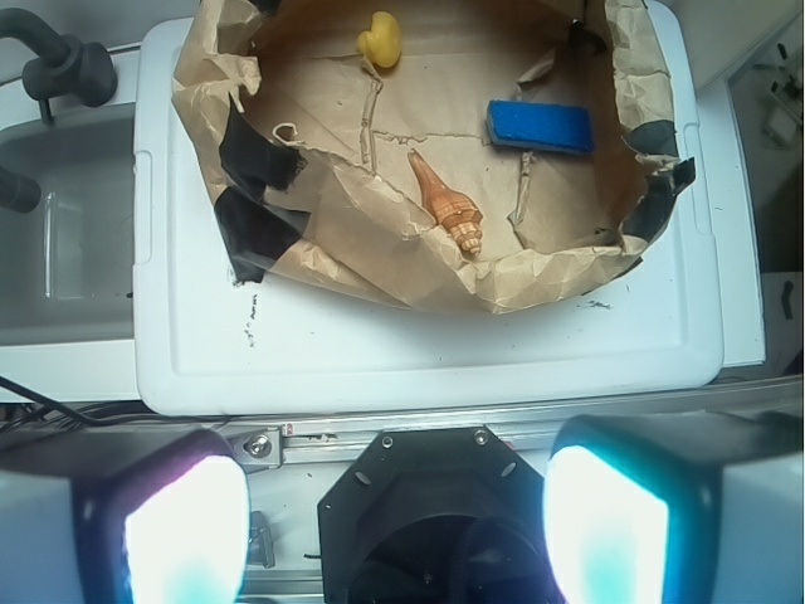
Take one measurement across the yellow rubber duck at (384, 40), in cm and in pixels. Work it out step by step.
Physical size: about 3.1 cm
Endpoints: (357, 40), (400, 40)
Apparent size = 400 - 357 = 43 px
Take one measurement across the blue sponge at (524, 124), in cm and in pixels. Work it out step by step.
Physical size: about 7.2 cm
Endpoints: (487, 121), (591, 132)
Apparent size = sqrt((591 - 487)^2 + (132 - 121)^2) = 105 px
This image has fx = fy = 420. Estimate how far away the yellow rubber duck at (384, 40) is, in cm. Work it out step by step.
Depth = focal length * physical size / apparent size = 420 * 3.1 / 43 = 30.3 cm
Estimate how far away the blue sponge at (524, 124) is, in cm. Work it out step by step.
Depth = focal length * physical size / apparent size = 420 * 7.2 / 105 = 28.8 cm
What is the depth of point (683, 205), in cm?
30.6
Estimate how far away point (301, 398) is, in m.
0.305
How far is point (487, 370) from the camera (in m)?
0.301
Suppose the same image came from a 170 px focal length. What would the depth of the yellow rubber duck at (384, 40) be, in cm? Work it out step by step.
Depth = focal length * physical size / apparent size = 170 * 3.1 / 43 = 12.3 cm
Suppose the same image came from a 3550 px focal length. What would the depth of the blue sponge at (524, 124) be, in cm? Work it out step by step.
Depth = focal length * physical size / apparent size = 3550 * 7.2 / 105 = 243.4 cm
